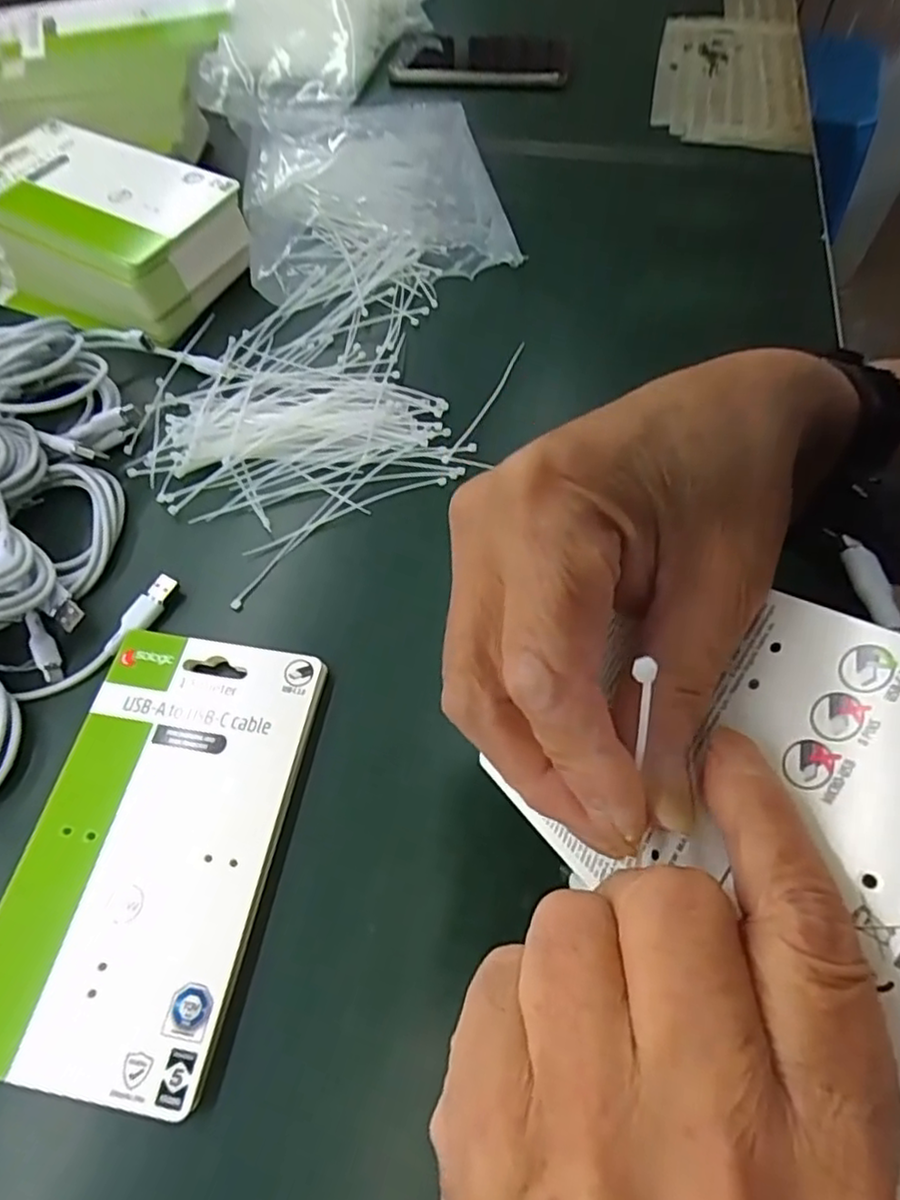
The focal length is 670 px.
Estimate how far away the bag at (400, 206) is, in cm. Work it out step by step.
Opposite edges: (242, 208), (503, 208)
True size ≈ 19.7 cm
Size in the image = 503 − 242 = 261 px
Depth = focal length × true size ÷ size in the image = 670 × 19.7 ÷ 261 = 50.6 cm
